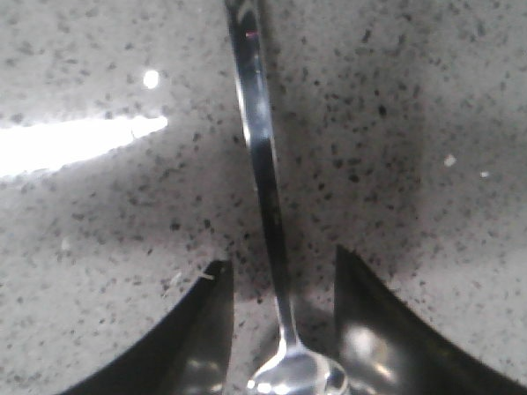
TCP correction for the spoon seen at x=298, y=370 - 0.1 inches right; 1.4 inches down
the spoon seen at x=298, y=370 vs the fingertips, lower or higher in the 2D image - lower
